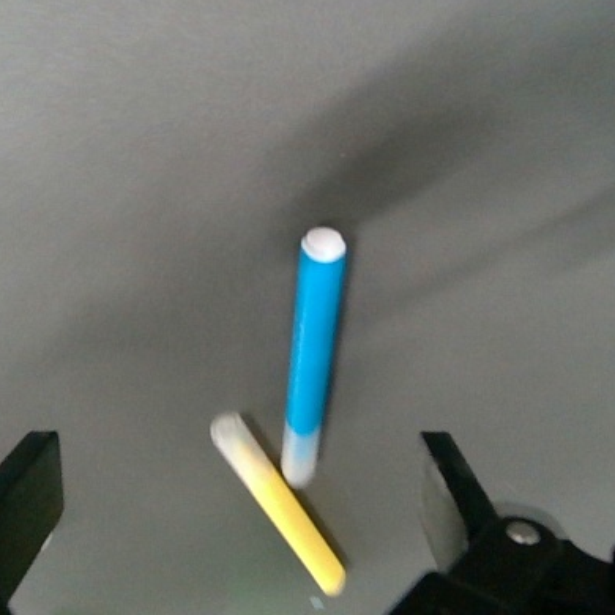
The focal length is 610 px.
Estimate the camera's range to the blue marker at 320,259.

It's about 8.0in away.

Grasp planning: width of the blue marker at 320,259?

Something like 0.6in.

